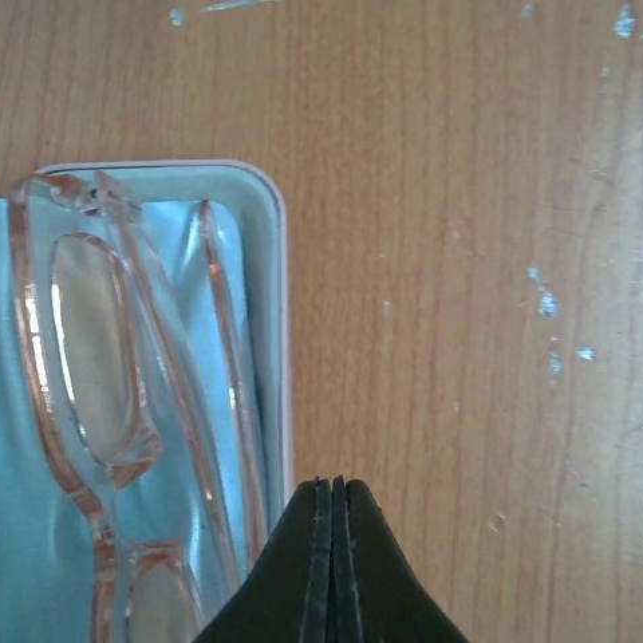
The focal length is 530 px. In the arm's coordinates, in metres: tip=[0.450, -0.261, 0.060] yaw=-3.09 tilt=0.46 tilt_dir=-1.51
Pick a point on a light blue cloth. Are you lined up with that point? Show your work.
Light blue cloth: pixel (26, 529)
Going straight down, the gripper lands at: (331, 455)
Gap right in the image ≈ -0.071 m
Gap up in the image ≈ -0.012 m
Image right, in the arm's axes = (cos(yaw), sin(yaw)) = (cos(-3.09), sin(-3.09)) = (-0.999, -0.052)
Image up, in the arm's axes = (-sin(yaw), cos(yaw)) = (0.052, -0.999)
Move = gap right · image right + gap up · image up = -0.071 · (-0.999, -0.052) + (-0.012) · (0.052, -0.999) = (0.070, 0.016) m
New position = tip + move = (0.450, -0.261) + (0.070, 0.016) = (0.520, -0.245) m
Length of the move = √(0.070² + 0.016²) = 0.072 m
Lined up (within 0.02 m)? 0.072 ≥ 0.02, so no
